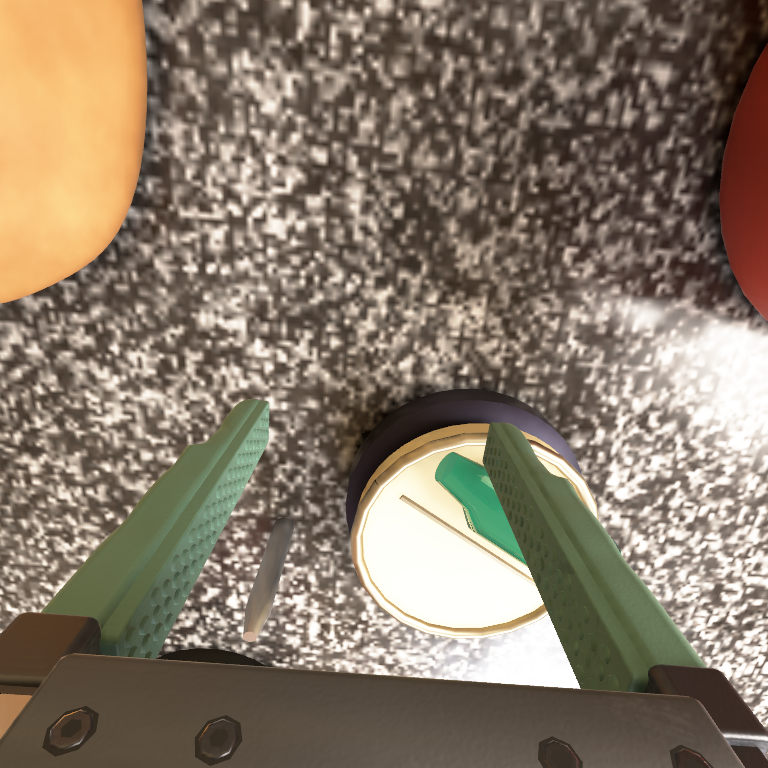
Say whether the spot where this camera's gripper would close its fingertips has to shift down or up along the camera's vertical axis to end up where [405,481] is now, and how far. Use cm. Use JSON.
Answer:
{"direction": "down", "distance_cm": 2.7}

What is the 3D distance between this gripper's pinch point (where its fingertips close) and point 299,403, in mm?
83

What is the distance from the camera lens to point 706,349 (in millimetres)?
230

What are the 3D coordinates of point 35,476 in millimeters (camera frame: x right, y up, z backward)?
(-195, -52, -251)

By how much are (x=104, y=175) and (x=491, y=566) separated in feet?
0.780

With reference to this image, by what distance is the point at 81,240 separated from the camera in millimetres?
179

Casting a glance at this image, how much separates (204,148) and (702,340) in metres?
0.256

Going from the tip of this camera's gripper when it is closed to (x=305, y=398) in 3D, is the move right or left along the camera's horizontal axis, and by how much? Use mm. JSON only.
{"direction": "left", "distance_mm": 39}

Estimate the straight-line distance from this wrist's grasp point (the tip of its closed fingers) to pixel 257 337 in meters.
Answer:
0.094

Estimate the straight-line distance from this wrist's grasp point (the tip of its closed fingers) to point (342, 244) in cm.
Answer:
9.5

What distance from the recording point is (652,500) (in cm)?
26.1

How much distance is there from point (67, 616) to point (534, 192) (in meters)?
0.216

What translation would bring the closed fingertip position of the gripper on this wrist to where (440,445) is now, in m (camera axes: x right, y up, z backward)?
(0.027, -0.009, -0.028)

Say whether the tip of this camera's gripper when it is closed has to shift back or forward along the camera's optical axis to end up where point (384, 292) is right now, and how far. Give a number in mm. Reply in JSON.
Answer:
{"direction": "forward", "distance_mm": 51}

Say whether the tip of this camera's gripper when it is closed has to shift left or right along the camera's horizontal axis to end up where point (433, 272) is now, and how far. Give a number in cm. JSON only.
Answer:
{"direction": "right", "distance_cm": 2.6}

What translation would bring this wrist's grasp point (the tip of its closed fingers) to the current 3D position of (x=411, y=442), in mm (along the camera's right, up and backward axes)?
(15, -10, -43)

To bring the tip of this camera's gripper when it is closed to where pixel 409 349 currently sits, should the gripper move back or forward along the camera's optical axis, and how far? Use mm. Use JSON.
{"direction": "forward", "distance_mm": 61}

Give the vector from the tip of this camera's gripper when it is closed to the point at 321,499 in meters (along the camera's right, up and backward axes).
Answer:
(-0.034, -0.049, -0.091)

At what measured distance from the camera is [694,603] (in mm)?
288

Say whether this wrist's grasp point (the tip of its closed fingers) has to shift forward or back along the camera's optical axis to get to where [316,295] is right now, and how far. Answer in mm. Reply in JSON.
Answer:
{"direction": "forward", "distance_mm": 51}
